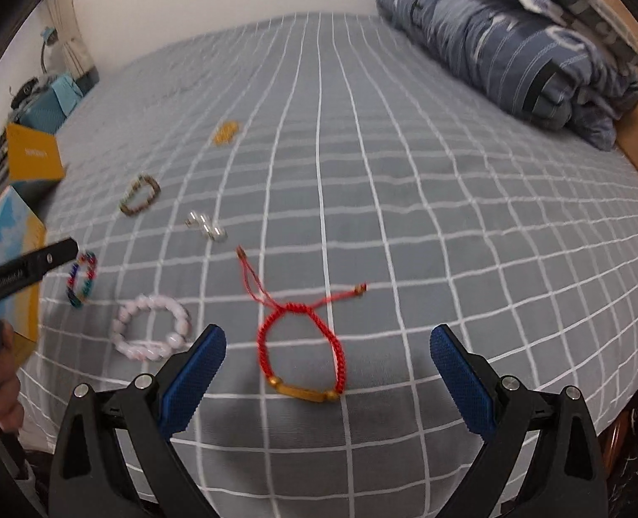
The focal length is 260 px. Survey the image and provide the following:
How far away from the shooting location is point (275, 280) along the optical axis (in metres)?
0.190

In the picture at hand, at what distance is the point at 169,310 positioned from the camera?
180 millimetres

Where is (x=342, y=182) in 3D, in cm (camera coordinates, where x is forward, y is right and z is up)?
(23.8, 2.2, 7.3)

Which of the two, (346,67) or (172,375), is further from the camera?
(346,67)

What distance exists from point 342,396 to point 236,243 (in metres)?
0.145

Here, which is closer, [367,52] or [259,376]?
[259,376]

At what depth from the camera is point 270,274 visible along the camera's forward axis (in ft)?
0.635

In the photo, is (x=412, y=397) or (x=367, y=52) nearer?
(x=412, y=397)

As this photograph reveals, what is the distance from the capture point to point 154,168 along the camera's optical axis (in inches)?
11.12

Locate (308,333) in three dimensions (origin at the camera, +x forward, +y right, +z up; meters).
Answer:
(0.168, -0.007, -0.050)

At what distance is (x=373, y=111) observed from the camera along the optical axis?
0.317 metres

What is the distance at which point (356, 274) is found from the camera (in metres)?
0.189

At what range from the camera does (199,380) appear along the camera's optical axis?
0.082 metres

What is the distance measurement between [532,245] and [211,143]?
392 millimetres

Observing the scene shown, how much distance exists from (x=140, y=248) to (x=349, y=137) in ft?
0.856

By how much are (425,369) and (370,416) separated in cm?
4.8

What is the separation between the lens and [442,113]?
31.3 centimetres

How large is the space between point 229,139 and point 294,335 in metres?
0.263

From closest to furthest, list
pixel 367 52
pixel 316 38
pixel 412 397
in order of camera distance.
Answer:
pixel 412 397 → pixel 367 52 → pixel 316 38

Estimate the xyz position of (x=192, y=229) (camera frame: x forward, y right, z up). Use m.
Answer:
(0.220, -0.118, 0.027)

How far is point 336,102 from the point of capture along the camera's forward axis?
341mm

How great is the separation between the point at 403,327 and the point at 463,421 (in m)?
0.081

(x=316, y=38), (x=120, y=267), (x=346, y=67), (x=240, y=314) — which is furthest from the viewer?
(x=316, y=38)
